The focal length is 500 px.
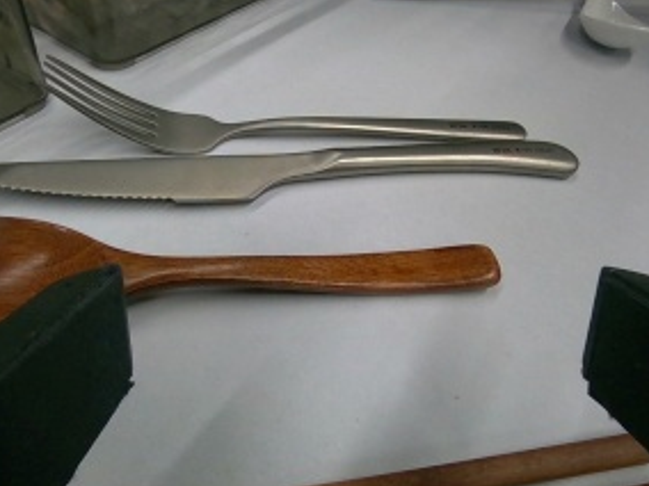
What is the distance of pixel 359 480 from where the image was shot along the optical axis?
115 mm

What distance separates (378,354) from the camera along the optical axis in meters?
0.139

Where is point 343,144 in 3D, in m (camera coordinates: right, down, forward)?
(0.008, -0.039, 0.196)

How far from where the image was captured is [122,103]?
180 mm

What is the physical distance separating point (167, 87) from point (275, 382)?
0.136 meters

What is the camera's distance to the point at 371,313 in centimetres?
14.8

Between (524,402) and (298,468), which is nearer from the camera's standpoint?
(298,468)

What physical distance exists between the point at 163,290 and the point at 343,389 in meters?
0.058

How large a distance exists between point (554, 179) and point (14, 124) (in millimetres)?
209

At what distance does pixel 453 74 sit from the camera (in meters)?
0.249

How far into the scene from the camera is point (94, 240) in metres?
0.136

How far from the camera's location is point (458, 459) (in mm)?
124

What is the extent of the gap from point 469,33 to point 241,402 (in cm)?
24.7

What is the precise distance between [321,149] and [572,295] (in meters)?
0.101

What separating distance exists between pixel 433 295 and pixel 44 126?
150mm

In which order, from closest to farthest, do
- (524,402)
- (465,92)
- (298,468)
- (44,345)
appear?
(44,345), (298,468), (524,402), (465,92)

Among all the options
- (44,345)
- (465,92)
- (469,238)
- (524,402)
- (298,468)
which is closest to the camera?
(44,345)

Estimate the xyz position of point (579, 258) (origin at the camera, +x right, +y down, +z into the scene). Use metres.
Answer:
(0.090, 0.006, 0.177)

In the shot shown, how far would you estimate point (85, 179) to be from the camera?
0.158 meters

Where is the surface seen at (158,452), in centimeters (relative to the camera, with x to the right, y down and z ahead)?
(-3.9, 4.9, 11.4)

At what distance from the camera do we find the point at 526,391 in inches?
5.50

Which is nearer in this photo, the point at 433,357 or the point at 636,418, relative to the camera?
the point at 636,418
